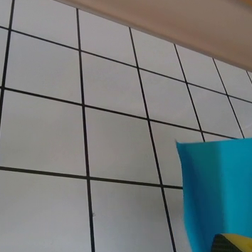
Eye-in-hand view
The lateral correction needed for the plane at (238, 186) is to the right.
Along the tool axis, the plane at (238, 186) sits beyond the tool tip by 106 millimeters.
